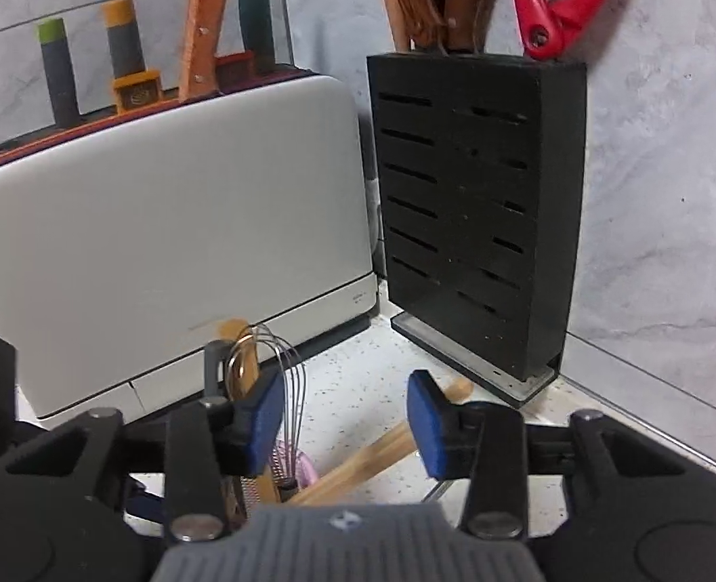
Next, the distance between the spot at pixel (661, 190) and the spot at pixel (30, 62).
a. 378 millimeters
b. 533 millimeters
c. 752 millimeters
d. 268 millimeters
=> b
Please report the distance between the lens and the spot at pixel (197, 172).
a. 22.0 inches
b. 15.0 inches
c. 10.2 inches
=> b
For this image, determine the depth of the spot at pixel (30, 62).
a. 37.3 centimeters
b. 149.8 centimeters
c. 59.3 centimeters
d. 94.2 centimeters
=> a
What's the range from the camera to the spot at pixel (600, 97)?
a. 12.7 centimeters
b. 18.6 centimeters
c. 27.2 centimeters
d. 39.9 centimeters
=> c
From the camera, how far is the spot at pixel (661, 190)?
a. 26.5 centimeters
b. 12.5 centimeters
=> a
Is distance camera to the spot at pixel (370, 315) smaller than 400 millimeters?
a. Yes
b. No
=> b
